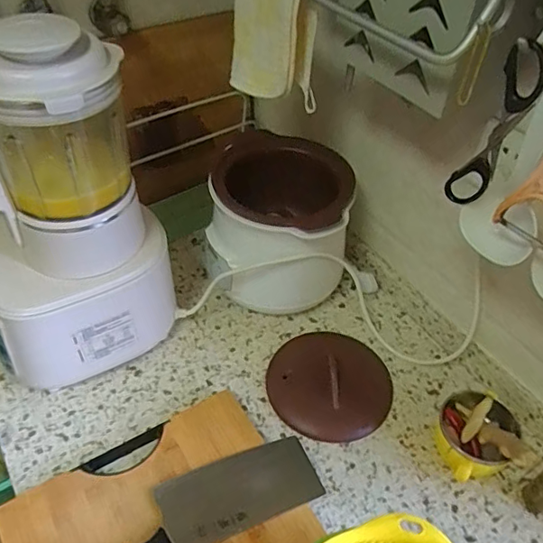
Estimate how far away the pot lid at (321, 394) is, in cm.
71.4
